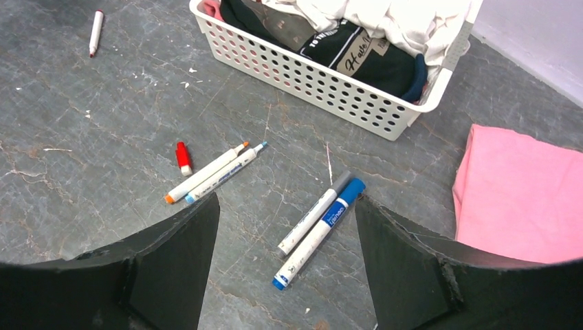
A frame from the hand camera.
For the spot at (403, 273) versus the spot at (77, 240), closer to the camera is the spot at (403, 273).
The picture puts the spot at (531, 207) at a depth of 29.9 cm.
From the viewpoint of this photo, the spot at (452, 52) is 31.6 cm away.
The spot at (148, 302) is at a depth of 7.5 cm.
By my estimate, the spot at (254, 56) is 35.1 cm from the camera.
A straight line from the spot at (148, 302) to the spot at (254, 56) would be 32.1 cm long.
